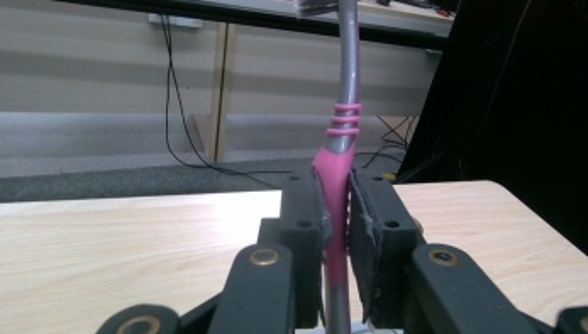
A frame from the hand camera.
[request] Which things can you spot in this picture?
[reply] Gripper, pink and grey toothbrush, wooden table, black cables
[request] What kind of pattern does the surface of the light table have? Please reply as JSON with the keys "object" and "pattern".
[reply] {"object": "table", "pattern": "wood grain"}
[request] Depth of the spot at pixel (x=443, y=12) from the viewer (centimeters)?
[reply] 167.1 centimetres
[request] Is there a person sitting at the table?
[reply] No, nobody is sitting at the table.
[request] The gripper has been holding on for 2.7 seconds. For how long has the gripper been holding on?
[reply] The gripper has been holding on for 2.7 seconds.
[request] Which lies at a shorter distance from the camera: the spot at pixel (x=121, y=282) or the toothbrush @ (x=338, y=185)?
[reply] The toothbrush @ (x=338, y=185)
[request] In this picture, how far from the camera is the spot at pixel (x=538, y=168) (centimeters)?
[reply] 116.0 centimetres
